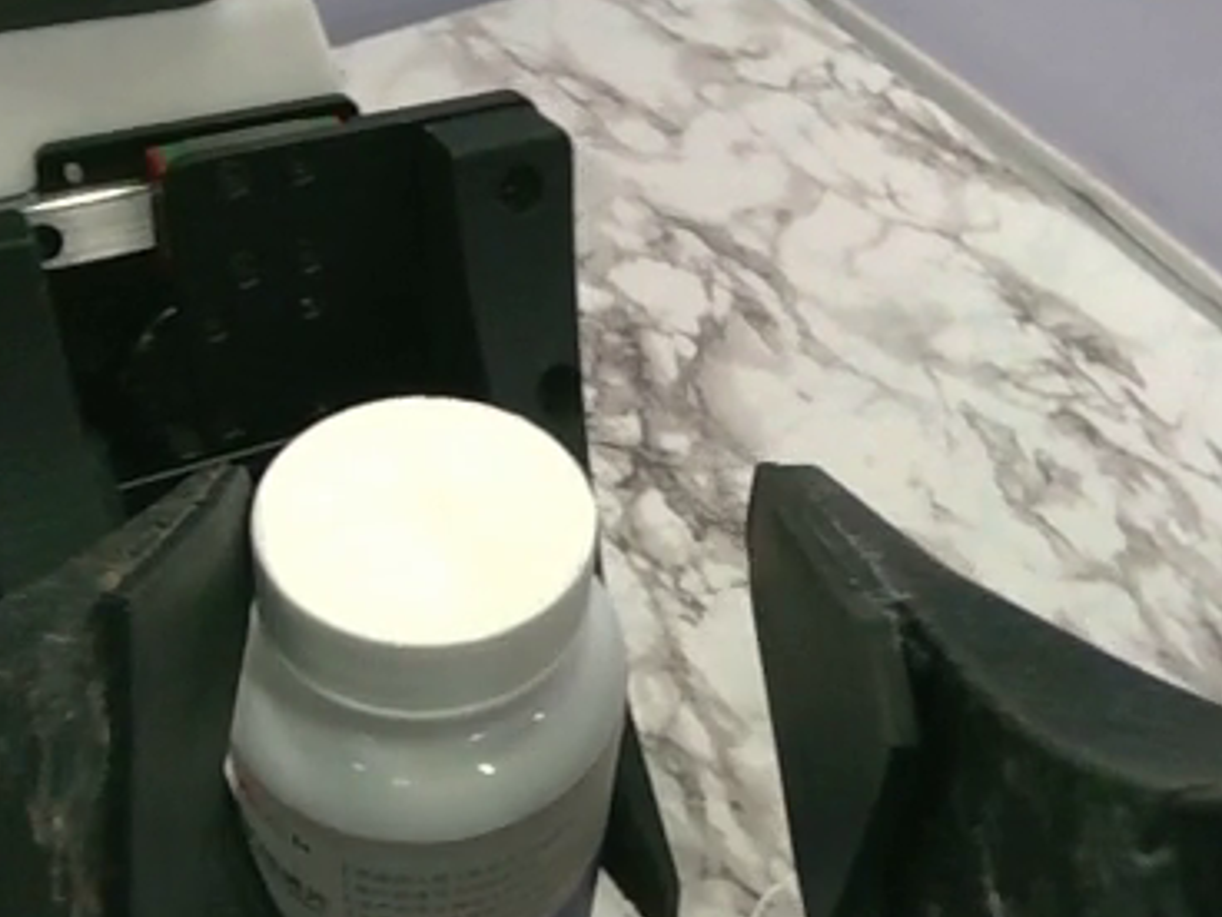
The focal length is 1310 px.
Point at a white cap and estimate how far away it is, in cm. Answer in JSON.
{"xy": [420, 529], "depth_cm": 14.5}
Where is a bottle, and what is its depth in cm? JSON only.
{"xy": [430, 719], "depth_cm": 13.9}
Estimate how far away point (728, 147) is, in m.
0.755
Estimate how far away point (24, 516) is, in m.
0.170
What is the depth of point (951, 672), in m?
0.085
